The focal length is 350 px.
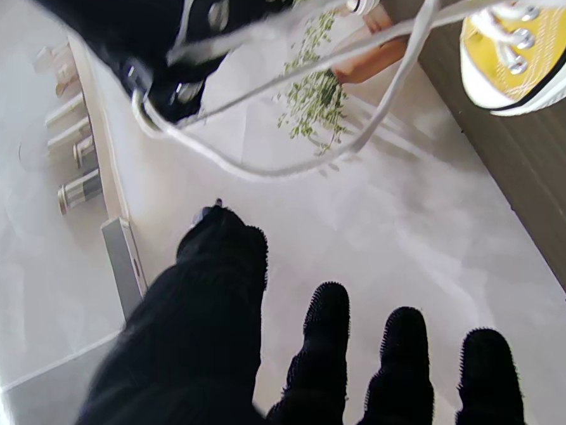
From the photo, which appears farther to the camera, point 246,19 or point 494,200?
point 494,200

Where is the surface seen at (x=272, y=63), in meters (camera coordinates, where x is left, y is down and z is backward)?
(0.017, -0.241, -0.575)

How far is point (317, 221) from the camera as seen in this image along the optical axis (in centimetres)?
50.5

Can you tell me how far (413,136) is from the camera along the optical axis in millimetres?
465

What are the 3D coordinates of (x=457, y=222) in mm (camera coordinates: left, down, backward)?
(-221, 14, -426)

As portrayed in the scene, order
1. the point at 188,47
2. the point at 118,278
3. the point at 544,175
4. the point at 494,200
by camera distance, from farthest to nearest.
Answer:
the point at 118,278 → the point at 494,200 → the point at 544,175 → the point at 188,47

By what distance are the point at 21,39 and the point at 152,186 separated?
528 mm

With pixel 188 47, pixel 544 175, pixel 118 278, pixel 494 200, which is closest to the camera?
pixel 188 47

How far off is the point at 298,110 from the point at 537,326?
16.87 inches

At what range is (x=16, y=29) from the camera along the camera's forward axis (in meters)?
0.829

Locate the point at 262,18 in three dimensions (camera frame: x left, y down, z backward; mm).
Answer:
(8, -77, -141)

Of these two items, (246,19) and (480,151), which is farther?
(480,151)

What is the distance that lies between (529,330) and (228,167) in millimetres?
474

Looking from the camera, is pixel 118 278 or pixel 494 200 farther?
pixel 118 278

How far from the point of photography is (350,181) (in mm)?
494

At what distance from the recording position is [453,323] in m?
0.414

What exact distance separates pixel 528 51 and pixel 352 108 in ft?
1.158

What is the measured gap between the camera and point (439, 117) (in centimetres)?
45.5

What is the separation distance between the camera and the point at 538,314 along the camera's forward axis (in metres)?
0.377

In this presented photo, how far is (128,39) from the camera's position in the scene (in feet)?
0.417

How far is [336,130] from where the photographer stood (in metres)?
0.514

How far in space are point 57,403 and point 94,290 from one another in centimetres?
21.5

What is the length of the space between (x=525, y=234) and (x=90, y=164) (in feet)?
2.405
